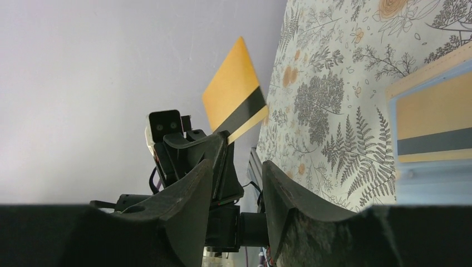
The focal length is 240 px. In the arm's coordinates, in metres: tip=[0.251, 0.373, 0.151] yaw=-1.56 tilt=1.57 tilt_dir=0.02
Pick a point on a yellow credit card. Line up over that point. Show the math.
Yellow credit card: at (236, 108)
Going straight down, the gripper lands at: (434, 187)
Gap right in the image ≈ 0.007 m (measured in the arm's xy plane; from this camera angle, the point appears left of the landing spot)
Gap up in the image ≈ 0.043 m
Image right, in the arm's axes = (cos(yaw), sin(yaw)) = (cos(-1.56), sin(-1.56)) = (0.011, -1.000)
Image up, in the arm's axes = (-sin(yaw), cos(yaw)) = (1.000, 0.011)
Move = gap right × image right + gap up × image up = 0.007 × (0.011, -1.000) + 0.043 × (1.000, 0.011) = (0.043, -0.007) m
Target = tip + move = (0.251, 0.373) + (0.043, -0.007) = (0.294, 0.366) m
Length of the move = √(0.043² + (-0.007)²) = 0.044 m
Lined up before moving (within 0.02 m)? 0.044 ≥ 0.02, so no
